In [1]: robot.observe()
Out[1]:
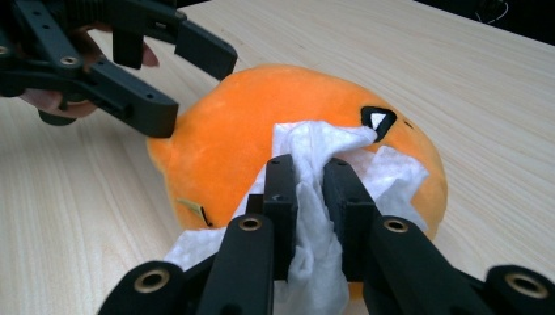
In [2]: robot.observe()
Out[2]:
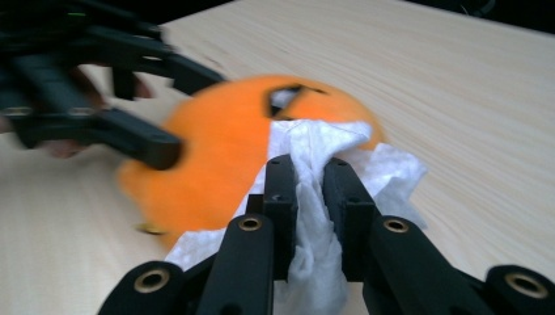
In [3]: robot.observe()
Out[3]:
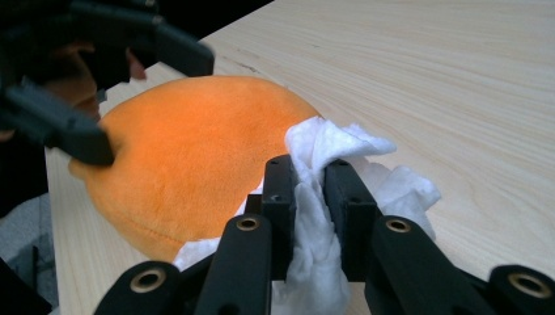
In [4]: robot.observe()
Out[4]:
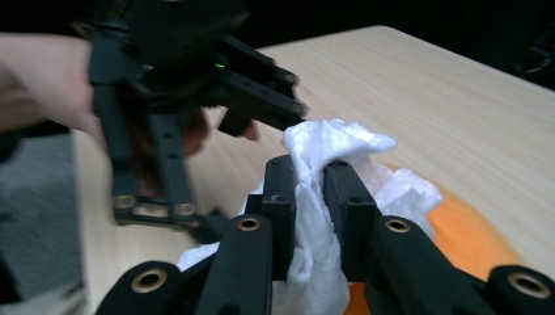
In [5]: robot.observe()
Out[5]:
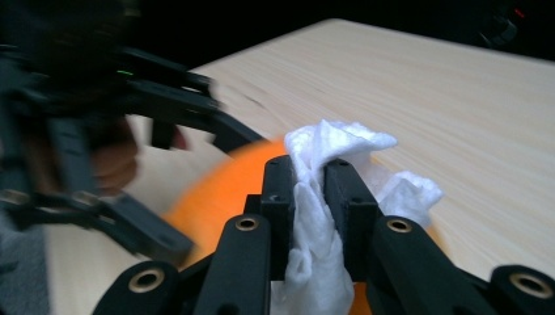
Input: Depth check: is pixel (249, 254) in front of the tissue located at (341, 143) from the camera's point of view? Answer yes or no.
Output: yes
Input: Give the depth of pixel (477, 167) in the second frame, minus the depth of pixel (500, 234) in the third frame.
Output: 6.0 cm
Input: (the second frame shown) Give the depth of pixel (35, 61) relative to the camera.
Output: 14.1 cm
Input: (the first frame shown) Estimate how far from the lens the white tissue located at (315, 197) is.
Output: 8.6 cm
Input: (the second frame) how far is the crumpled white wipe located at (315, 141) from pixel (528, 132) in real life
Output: 23.3 cm
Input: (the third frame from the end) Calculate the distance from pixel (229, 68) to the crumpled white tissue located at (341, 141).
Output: 31.5 cm
